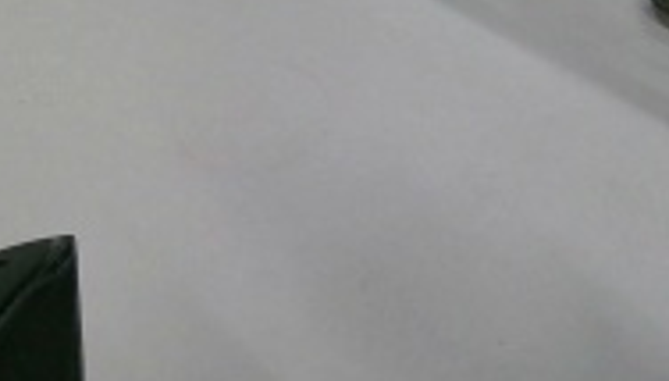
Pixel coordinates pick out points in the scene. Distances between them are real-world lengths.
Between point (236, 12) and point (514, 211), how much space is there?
3.88 inches

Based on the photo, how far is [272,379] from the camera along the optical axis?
0.142m

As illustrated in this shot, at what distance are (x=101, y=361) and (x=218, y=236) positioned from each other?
36 mm

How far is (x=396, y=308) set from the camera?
0.151m

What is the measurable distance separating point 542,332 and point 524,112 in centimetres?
6.1

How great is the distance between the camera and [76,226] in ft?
0.549

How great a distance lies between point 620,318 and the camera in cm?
14.8

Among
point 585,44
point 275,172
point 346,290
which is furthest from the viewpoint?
point 585,44

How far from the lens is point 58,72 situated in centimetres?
20.2

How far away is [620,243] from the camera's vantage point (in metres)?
0.160

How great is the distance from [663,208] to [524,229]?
0.100 feet

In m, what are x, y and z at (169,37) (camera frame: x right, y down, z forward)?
(-0.045, -0.041, 0.210)

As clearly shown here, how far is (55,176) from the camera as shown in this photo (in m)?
0.178

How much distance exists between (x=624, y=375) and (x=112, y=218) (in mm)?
109

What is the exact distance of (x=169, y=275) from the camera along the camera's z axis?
0.158 m

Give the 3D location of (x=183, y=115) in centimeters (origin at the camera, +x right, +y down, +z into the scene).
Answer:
(-3.7, -1.8, 19.0)

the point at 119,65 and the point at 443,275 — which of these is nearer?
the point at 443,275

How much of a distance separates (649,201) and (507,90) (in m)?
0.044

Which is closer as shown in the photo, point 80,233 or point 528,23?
point 80,233

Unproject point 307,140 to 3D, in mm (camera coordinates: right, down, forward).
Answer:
(-6, -12, 183)

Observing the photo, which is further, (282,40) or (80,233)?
(282,40)

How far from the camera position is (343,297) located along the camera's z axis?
15.3 centimetres

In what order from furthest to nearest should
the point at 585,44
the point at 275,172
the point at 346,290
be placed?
the point at 585,44 → the point at 275,172 → the point at 346,290
